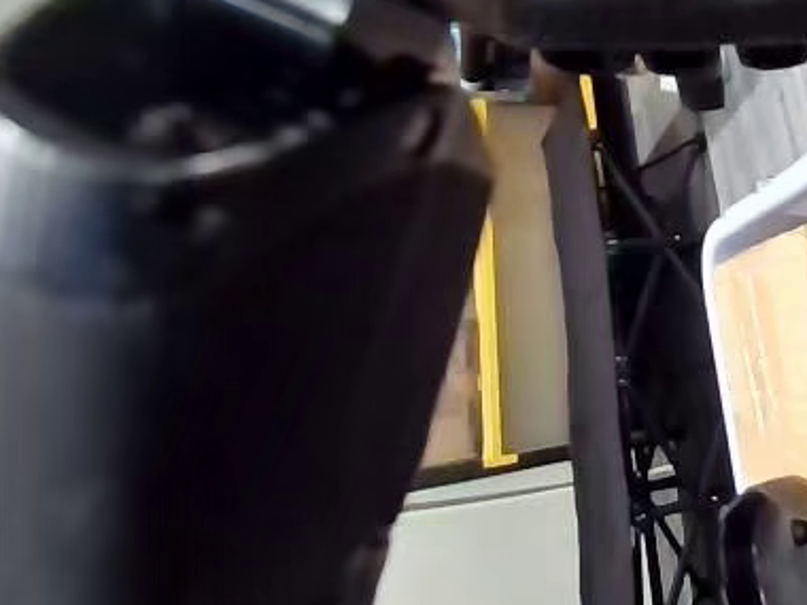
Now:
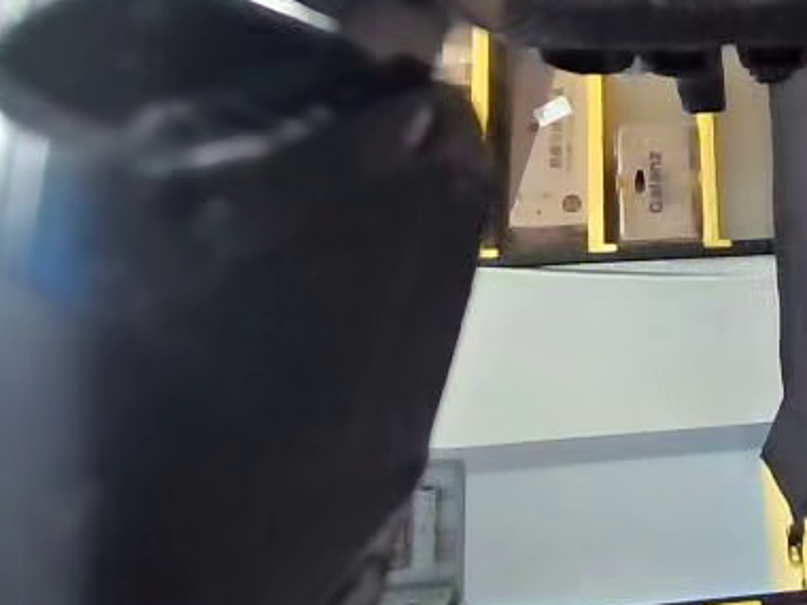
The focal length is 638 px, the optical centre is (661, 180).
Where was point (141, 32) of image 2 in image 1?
on the gripper
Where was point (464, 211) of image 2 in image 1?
on the gripper
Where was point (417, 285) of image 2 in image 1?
on the gripper
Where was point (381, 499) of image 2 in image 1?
on the gripper
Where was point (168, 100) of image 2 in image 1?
on the gripper
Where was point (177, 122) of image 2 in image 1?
on the gripper
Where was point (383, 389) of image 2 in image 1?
on the gripper
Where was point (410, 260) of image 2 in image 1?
on the gripper
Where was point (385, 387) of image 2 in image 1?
on the gripper
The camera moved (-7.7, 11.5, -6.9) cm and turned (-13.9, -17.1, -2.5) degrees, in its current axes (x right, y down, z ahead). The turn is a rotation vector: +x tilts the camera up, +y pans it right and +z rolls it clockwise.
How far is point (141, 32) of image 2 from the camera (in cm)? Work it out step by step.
Match in image 1: it moves with the camera, so can't triangulate
Depth by eye ≈ 4.7 cm
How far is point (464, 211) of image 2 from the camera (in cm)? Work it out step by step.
Match in image 1: it moves with the camera, so can't triangulate
Depth by eye ≈ 6.7 cm
